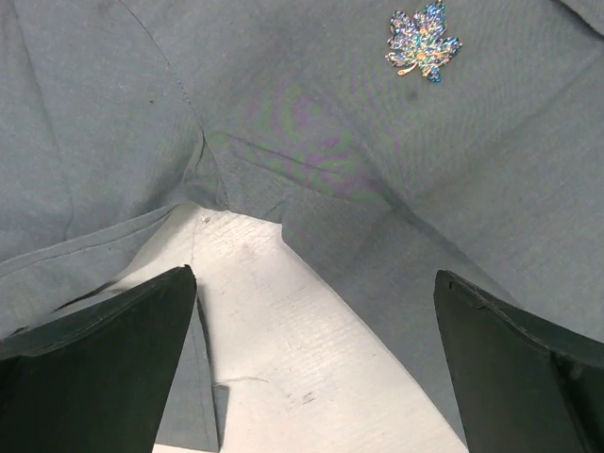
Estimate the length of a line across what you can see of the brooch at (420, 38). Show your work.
Actual size ≈ 3.8 cm
Endpoints: (392, 35), (462, 44)
Size in the image = √((462 - 392)² + (44 - 35)²) = 71 px
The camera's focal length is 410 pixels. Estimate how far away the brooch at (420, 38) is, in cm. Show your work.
Depth = focal length × actual size / size in the image = 410 × 3.8 / 71 = 21.9 cm
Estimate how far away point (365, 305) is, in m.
0.249
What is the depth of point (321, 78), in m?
0.234
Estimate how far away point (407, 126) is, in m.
0.232
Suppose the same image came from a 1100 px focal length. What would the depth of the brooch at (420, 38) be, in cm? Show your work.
Depth = focal length × actual size / size in the image = 1100 × 3.8 / 71 = 58.9 cm
